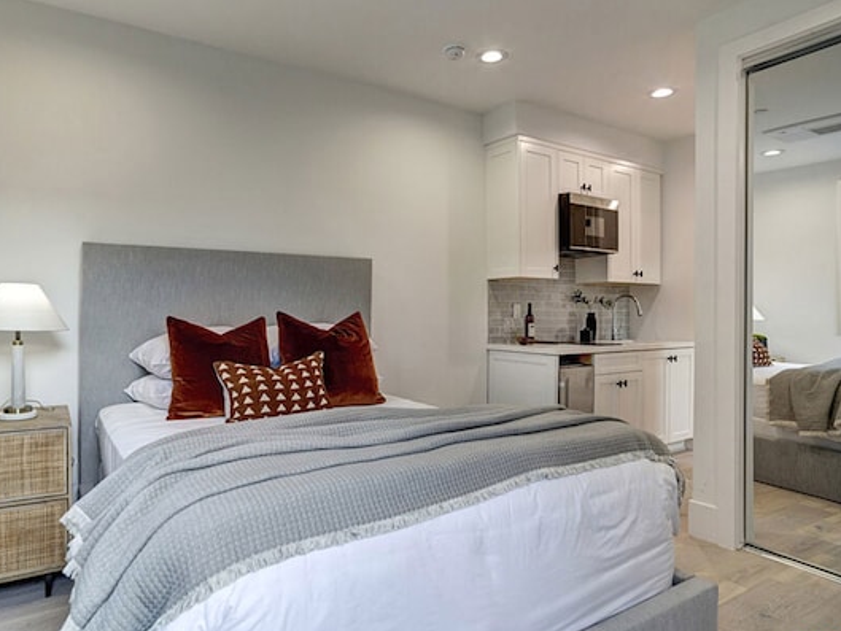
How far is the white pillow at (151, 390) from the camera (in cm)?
263.9
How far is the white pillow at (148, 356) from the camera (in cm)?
270.1
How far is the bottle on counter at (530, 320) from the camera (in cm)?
435.5
